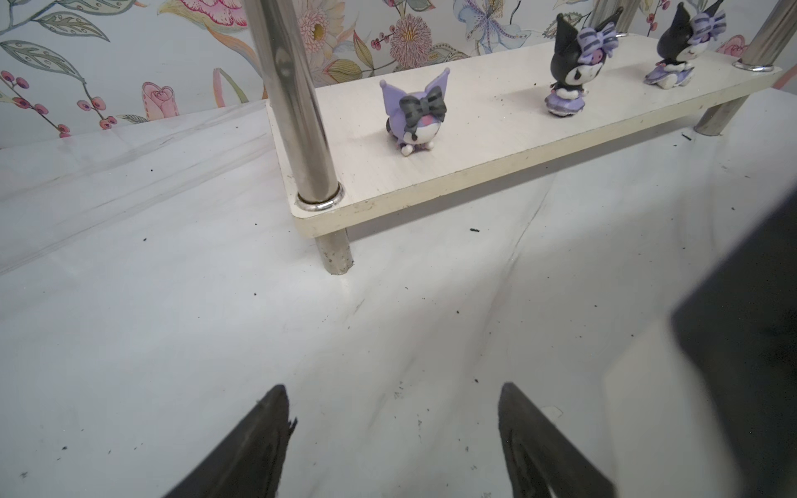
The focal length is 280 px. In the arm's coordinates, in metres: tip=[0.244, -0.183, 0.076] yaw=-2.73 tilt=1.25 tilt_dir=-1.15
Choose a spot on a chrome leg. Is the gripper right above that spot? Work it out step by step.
Chrome leg: at (333, 242)
Where the gripper would land: (396, 450)
Offset right in the image ≈ -0.042 m
Offset up in the image ≈ 0.108 m
Image right, in the arm's axes = (cos(yaw), sin(yaw)) = (cos(-2.73), sin(-2.73)) = (-0.916, -0.400)
Image up, in the arm's axes = (-sin(yaw), cos(yaw)) = (0.400, -0.916)
Move = offset right * image right + offset up * image up = -0.042 * (-0.916, -0.400) + 0.108 * (0.400, -0.916) = (0.082, -0.082) m
New position = tip + move = (0.244, -0.183) + (0.082, -0.082) = (0.326, -0.265) m
Distance to move = sqrt(0.082^2 + (-0.082)^2) = 0.116 m
Lined up (within 0.02 m)? 0.116 >= 0.02, so no
